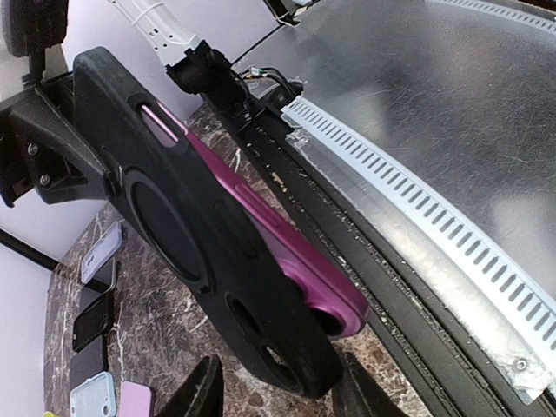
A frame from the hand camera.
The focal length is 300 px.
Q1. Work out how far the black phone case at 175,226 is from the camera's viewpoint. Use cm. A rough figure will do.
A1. 10 centimetres

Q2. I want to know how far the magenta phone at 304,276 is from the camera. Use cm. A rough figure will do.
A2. 9 centimetres

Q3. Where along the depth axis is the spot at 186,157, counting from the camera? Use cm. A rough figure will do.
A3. 9 centimetres

